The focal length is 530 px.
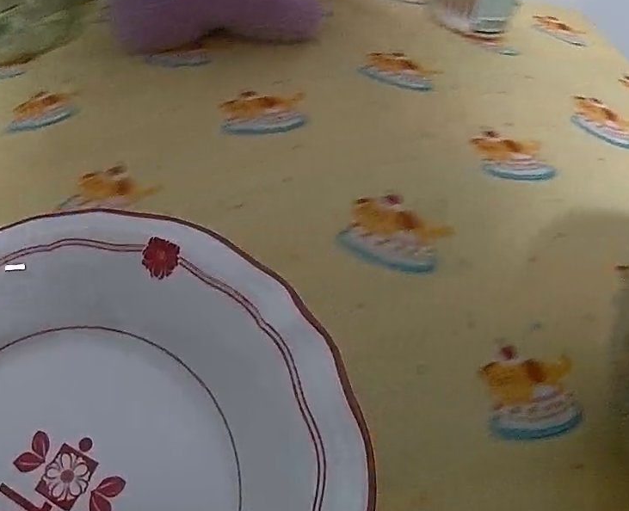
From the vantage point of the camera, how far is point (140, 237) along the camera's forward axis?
15.8 centimetres

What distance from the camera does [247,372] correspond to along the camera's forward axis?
13.9cm

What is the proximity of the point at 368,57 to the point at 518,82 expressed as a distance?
0.277ft

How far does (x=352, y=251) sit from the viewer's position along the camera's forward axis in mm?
195

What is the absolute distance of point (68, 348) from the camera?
0.496 feet

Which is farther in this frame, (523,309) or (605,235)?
(605,235)

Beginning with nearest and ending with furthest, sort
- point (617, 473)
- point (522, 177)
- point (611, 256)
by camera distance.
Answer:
point (617, 473) < point (611, 256) < point (522, 177)

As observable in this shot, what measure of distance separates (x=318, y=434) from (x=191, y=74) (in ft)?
0.682

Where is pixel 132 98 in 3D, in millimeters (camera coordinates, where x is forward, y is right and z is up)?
(252, -87, 84)

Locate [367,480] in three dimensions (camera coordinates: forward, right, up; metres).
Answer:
(0.114, 0.013, -0.051)

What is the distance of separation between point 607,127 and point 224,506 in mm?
274

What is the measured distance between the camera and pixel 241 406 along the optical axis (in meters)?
0.137

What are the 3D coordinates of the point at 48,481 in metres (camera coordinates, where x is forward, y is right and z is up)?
(0.130, -0.078, -0.063)

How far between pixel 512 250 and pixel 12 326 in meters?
0.183

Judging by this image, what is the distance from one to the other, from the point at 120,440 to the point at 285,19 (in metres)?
0.230

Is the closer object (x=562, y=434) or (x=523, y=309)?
(x=562, y=434)

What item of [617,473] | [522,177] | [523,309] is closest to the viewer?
[617,473]

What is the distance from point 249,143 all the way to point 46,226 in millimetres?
99

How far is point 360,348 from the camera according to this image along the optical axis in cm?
17.1

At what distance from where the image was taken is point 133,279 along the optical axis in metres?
0.155

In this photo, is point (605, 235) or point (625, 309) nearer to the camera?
point (625, 309)

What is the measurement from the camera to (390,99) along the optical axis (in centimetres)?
25.4

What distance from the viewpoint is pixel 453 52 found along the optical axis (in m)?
0.289
